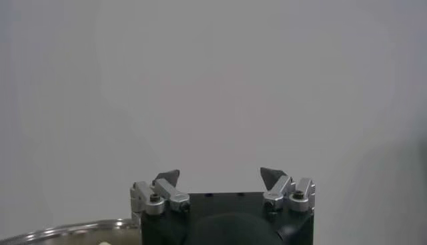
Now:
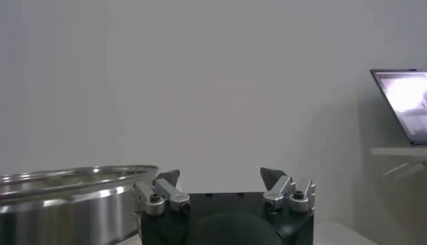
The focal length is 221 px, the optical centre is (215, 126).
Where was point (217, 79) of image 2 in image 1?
[247, 118]
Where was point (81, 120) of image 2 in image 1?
[111, 160]
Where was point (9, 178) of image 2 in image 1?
[33, 236]
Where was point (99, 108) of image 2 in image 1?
[127, 149]
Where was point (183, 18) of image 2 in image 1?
[212, 57]
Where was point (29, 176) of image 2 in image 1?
[52, 231]
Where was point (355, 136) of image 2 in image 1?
[413, 183]
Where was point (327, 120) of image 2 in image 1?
[376, 164]
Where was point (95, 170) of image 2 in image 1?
[118, 224]
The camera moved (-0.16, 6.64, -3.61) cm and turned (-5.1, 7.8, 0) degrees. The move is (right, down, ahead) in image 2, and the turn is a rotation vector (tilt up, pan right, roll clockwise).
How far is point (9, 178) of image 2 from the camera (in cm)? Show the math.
Match in image 1: (33, 236)
Lens distortion: small
With the camera's turn undone = (33, 236) rotated by (5.1, -7.8, 0) degrees = (-14, 225)
Shift in y = 225 - 178 = 47 px
Pixels from centre = 225 - 126 = 99 px
Depth = (focal length * move down - pixels from centre * move ahead) / shift = (221 * 6.64 - 99 * (-3.61)) / 47 = (1467.44 - (-357.39)) / 47 = 1824.83 / 47 = 38.8 cm
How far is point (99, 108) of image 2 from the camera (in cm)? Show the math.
Match in image 1: (127, 149)
Lens distortion: small
With the camera's turn undone = (127, 149) rotated by (5.1, -7.8, 0) degrees = (91, 130)
Shift in y = 130 - 108 = 22 px
Pixels from centre = 130 - 126 = 4 px
Depth = (focal length * move down - pixels from centre * move ahead) / shift = (221 * 6.64 - 4 * (-3.61)) / 22 = (1467.44 - (-14.44)) / 22 = 1481.88 / 22 = 67.4 cm
